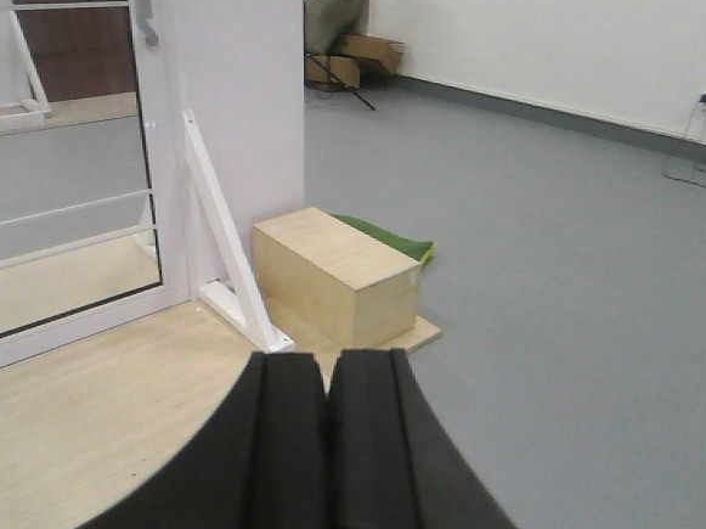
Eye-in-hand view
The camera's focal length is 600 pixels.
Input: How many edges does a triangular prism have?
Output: Nine edges
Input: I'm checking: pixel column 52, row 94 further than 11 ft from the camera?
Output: no
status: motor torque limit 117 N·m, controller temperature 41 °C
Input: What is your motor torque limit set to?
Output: 117 N·m
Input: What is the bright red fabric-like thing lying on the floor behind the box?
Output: It's green, not red.
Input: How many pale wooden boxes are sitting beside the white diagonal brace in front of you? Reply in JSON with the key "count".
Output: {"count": 1}
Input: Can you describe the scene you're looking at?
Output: I'm looking at an indoor space with a smooth grey floor and a white wall at the back. On the left, a white-framed glazed door and a white panel stand by a pale wooden base, with a diagonal brace and a plain wooden box nearby. Some cardboard boxes are in the background, and my dark gripper is at the bottom of the view.
